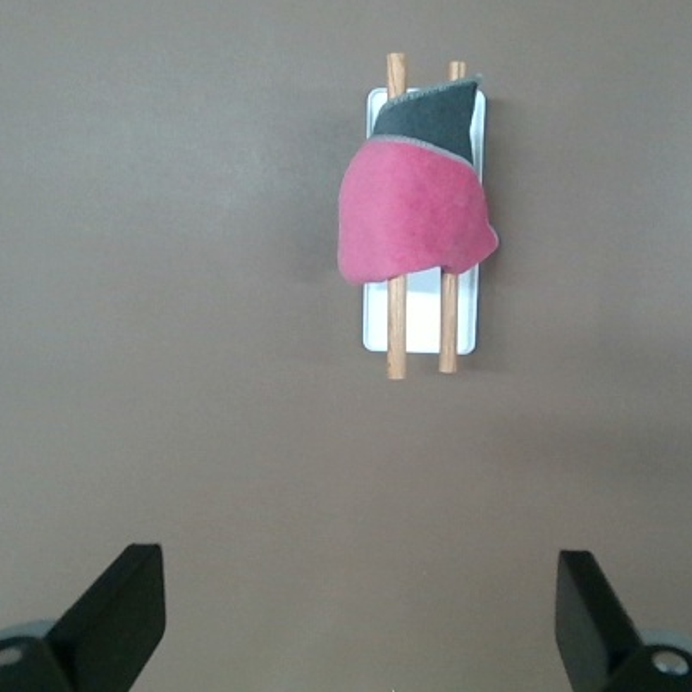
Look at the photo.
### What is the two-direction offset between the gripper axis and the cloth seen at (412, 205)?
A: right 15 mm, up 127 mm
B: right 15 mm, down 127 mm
A: right 15 mm, up 127 mm

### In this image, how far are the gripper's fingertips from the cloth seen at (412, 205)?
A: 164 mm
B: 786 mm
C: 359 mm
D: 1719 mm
C: 359 mm

